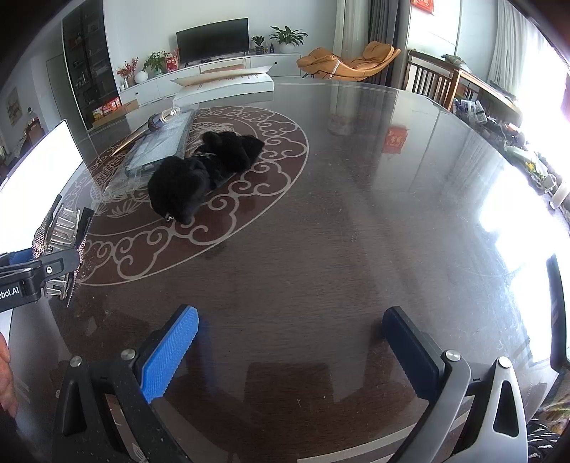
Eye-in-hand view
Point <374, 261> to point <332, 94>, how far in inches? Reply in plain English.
That's roughly 14.8 in.
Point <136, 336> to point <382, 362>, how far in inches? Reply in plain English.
That's roughly 5.7 in.
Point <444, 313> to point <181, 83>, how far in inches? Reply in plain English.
That's roughly 23.3 in.
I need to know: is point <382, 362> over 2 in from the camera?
yes
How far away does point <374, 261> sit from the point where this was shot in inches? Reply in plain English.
Point <374, 261> sits about 5.4 in away.
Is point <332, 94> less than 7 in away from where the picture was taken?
no
